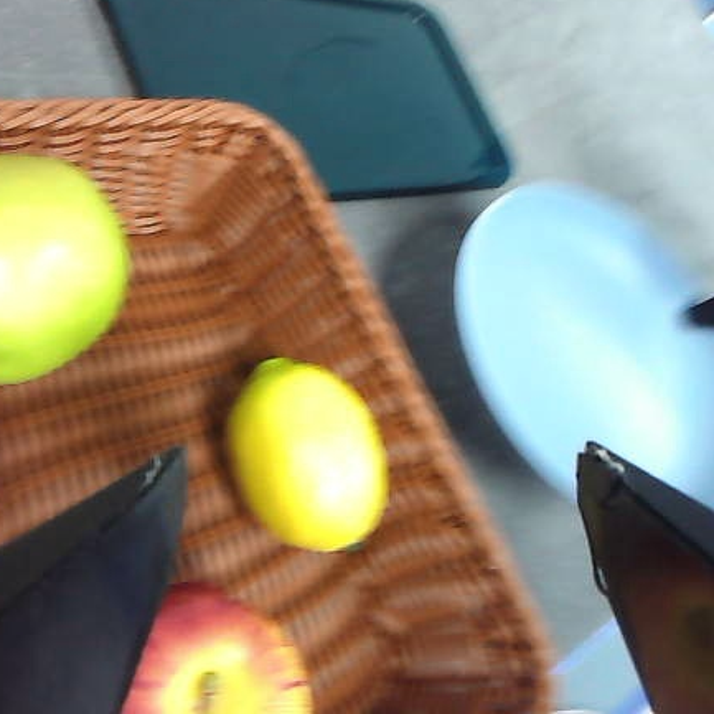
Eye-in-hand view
The remaining forward travel before the fingers are even with the lemon at (309, 452) is 5.6 in.
The lateral correction needed for the lemon at (309, 452) is to the left.
